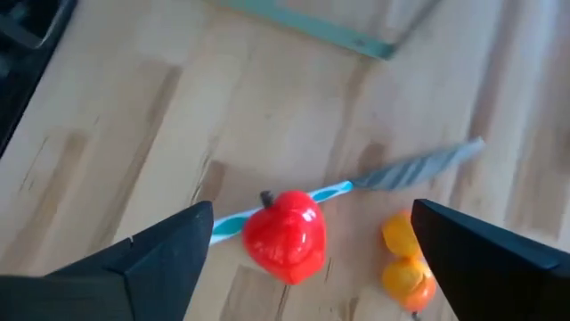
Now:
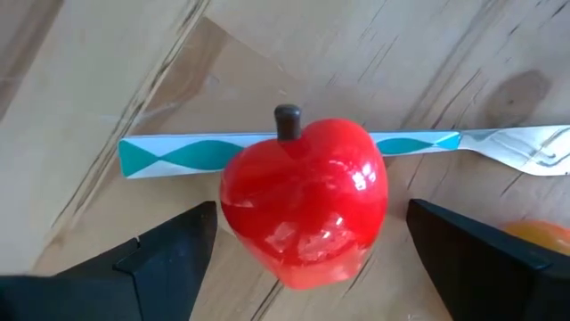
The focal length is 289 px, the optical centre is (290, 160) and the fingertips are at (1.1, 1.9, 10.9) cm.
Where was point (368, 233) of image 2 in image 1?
[319, 243]
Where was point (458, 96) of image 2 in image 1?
[345, 163]
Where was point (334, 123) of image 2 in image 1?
[288, 193]
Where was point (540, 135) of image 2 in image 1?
[390, 171]
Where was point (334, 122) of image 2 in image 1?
[288, 192]
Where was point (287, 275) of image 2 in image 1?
[287, 275]
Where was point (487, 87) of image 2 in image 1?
[357, 155]
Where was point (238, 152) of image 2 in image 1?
[246, 219]
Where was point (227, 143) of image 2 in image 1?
[241, 217]
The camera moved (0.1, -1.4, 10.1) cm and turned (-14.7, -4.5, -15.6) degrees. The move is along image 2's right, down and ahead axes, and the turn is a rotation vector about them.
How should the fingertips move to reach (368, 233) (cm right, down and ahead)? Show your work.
In image 1: (319, 243)
Lens distortion: small
Without the rotation = (319, 243) rotated by (14.7, 4.5, 15.6) degrees = (327, 175)
Disparity in y = 175 − 233 = -58 px
Pixels from centre = 175 − 160 = 15 px
Depth = (focal length × move down − pixels from centre × move ahead) / disparity = (289 × (-1.4) − 15 × 10.1) / (-58) = (-404.6 − 151.5) / (-58) = -556.1 / (-58) = 9.6 cm
Right of the camera = (x − centre x) × depth / focal length = (368 − 290) × 9.6 / 289 = 2.6 cm
Down from the camera = (y − centre y) × depth / focal length = (233 − 160) × 9.6 / 289 = 2.4 cm
From the fingertips = (right, down, depth) − fingertips = (2.6, 2.4, 9.6) − (1.1, 1.9, 10.9) = (1.5, 0.5, -1.3) cm
Between the fingers? yes
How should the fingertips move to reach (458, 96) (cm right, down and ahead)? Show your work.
In image 1: (345, 163)
Lens distortion: small
Without the rotation = (345, 163) rotated by (14.7, 4.5, 15.6) degrees = (378, 106)
Disparity in x = 378 − 458 = -80 px
Pixels from centre = 378 − 290 = 88 px
Depth = (focal length × move right − pixels from centre × move ahead) / disparity = (289 × 0.1 − 88 × 10.1) / (-80) = (28.9 − 888.8) / (-80) = -859.9 / (-80) = 10.7 cm
Right of the camera = (x − centre x) × depth / focal length = (458 − 290) × 10.7 / 289 = 6.2 cm
Down from the camera = (y − centre y) × depth / focal length = (96 − 160) × 10.7 / 289 = -2.4 cm
From the fingertips = (right, down, depth) − fingertips = (6.2, -2.4, 10.7) − (1.1, 1.9, 10.9) = (5.1, -4.3, -0.2) cm
Between the fingers? no
